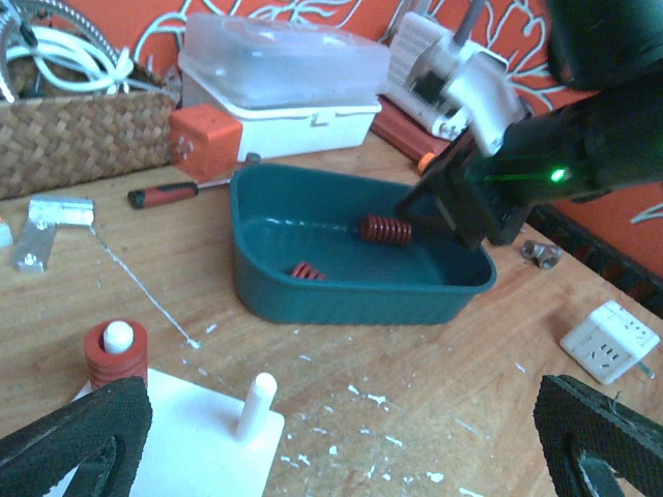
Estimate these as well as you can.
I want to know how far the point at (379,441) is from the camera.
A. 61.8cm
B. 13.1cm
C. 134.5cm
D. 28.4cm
D.
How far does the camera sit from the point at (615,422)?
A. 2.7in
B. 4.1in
A.
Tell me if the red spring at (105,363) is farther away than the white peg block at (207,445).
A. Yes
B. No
B.
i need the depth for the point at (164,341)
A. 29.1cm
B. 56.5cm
A.
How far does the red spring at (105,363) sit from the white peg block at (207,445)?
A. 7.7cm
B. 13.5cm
A.
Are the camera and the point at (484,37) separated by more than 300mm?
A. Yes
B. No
A.
